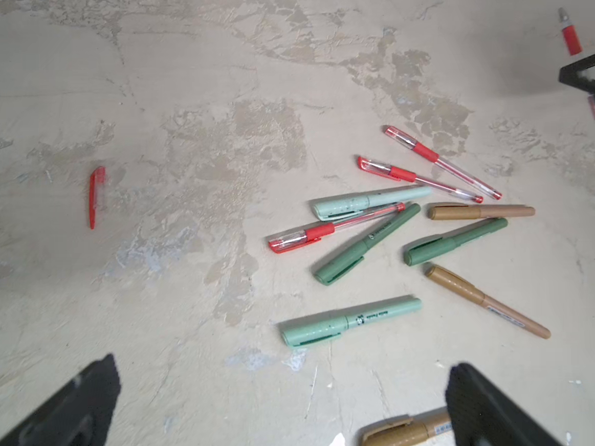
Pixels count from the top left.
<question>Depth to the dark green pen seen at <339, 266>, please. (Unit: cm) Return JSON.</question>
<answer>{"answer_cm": 31.5}</answer>
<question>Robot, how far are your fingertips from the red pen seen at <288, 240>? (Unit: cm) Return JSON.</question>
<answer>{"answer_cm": 22.4}</answer>
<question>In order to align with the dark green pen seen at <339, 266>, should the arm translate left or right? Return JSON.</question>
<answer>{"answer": "right"}</answer>
